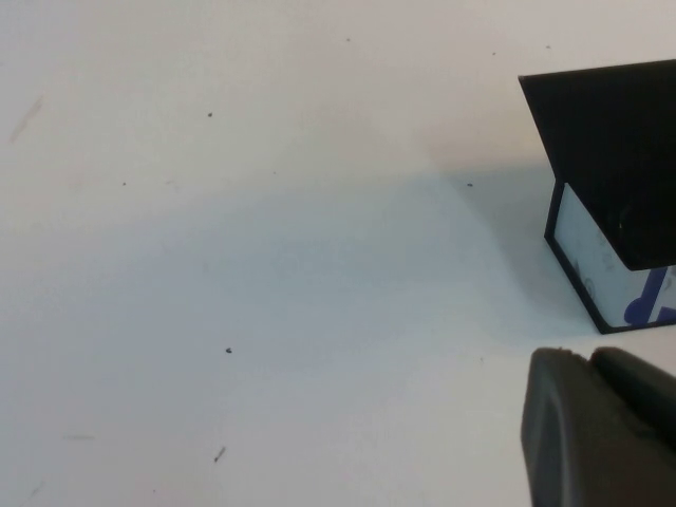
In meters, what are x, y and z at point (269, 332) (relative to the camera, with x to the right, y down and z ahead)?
(-0.034, 0.037, 0.335)

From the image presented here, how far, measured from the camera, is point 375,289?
35.0 cm

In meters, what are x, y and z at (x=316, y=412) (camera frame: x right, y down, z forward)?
(-0.008, 0.070, 0.297)

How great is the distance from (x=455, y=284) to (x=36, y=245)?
262mm

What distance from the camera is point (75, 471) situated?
28.6cm

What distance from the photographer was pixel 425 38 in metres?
0.56

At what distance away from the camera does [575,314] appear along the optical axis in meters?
0.33

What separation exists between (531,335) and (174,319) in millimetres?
187

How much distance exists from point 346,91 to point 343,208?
0.15 meters

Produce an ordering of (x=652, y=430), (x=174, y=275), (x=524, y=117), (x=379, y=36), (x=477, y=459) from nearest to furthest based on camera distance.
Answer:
(x=652, y=430) → (x=477, y=459) → (x=174, y=275) → (x=524, y=117) → (x=379, y=36)

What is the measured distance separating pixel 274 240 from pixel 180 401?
120 millimetres

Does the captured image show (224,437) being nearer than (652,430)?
No

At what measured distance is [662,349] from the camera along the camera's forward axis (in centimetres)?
30.4

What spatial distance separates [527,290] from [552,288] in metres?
0.01

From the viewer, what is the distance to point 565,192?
0.32 metres

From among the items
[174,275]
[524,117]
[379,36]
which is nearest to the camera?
[174,275]

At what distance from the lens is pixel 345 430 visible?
0.29 metres

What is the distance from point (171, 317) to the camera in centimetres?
34.9

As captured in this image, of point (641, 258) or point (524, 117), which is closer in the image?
point (641, 258)

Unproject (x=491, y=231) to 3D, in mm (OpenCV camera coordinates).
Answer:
(93, -18, 376)

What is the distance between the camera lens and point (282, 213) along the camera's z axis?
40.6 cm

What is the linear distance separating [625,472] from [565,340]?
0.839 ft

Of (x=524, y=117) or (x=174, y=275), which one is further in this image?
(x=524, y=117)
